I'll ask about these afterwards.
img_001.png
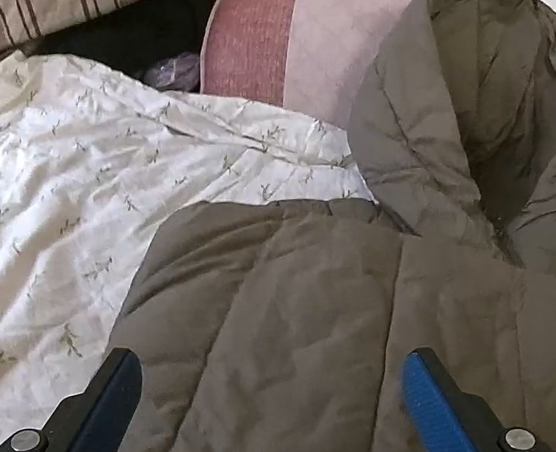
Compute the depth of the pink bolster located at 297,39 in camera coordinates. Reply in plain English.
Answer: It's 41.2 cm away.
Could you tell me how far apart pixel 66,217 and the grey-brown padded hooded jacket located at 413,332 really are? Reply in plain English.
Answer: About 27.1 cm apart.
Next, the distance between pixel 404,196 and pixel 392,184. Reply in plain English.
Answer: I get 1.5 cm.
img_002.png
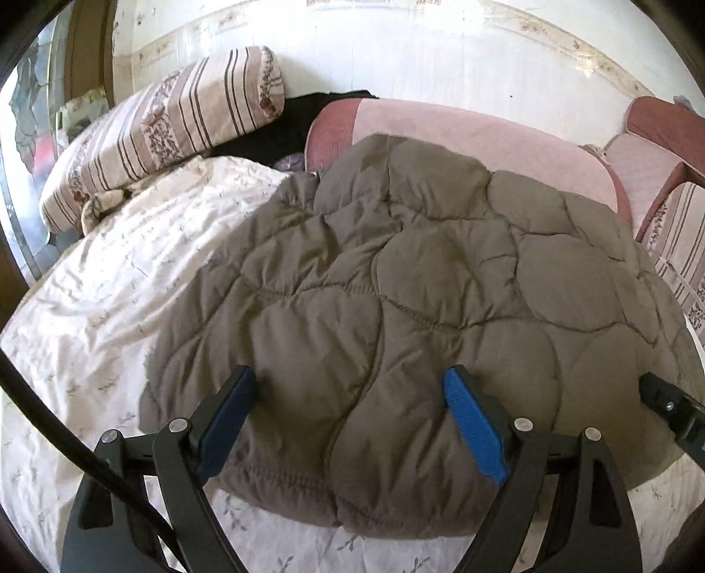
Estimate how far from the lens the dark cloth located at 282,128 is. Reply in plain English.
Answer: Looks like 49.9 cm.
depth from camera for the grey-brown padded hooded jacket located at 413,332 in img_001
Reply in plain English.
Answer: That's 17.7 cm.
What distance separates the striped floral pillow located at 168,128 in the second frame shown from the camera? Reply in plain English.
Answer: It's 38.1 cm away.
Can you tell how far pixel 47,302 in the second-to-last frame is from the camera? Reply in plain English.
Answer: That's 24.0 cm.
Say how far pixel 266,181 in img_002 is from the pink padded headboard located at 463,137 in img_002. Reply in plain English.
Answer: About 37.6 cm apart.
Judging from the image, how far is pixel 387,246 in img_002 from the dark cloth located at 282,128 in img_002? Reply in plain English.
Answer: Around 50.0 cm, point to point.
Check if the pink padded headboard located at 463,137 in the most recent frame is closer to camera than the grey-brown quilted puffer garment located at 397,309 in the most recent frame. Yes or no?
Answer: No
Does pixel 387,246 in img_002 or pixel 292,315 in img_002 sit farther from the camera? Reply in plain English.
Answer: Pixel 387,246 in img_002 is the more distant one.
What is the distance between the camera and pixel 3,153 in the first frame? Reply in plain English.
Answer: It's roughly 35.6 cm from the lens.
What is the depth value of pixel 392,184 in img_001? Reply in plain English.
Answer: Around 31.6 cm.
